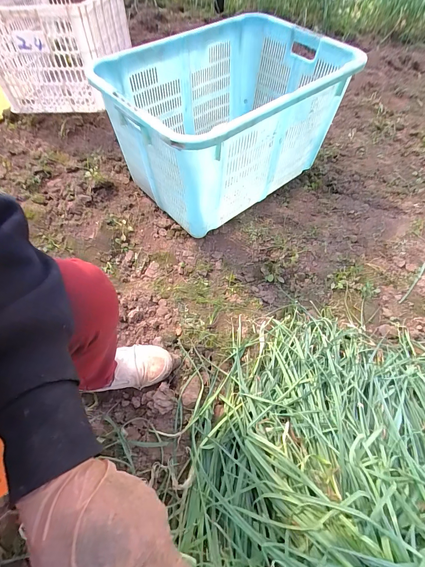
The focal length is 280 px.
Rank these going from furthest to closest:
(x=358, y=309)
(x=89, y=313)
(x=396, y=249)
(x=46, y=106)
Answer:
(x=46, y=106) > (x=396, y=249) > (x=358, y=309) > (x=89, y=313)

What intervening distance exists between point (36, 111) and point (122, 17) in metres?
0.633

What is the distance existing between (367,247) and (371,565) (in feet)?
2.740

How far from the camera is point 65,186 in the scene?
102.4cm

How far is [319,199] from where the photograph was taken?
1093 millimetres

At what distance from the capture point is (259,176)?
907mm

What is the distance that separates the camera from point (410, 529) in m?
0.457

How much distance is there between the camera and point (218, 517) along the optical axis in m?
0.485

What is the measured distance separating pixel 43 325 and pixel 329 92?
35.87 inches

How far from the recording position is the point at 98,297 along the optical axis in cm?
33.9

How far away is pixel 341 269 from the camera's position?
2.941ft

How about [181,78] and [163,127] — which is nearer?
[163,127]

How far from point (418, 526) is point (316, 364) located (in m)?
0.298

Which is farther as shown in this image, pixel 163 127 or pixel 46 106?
pixel 46 106

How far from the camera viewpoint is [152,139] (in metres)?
0.650

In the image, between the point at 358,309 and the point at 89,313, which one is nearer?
the point at 89,313

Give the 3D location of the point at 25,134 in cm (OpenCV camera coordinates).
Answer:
(-78.4, -62.6, 118.5)

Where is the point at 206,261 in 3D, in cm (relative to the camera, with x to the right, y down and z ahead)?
(-2.0, -7.2, 91.2)

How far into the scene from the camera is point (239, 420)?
0.598 metres

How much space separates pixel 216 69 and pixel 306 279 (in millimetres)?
787

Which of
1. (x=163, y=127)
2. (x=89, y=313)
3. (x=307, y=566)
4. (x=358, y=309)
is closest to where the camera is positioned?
(x=89, y=313)

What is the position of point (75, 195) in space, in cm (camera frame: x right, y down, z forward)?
(-48.0, -30.7, 99.0)

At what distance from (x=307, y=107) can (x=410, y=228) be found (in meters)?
0.598
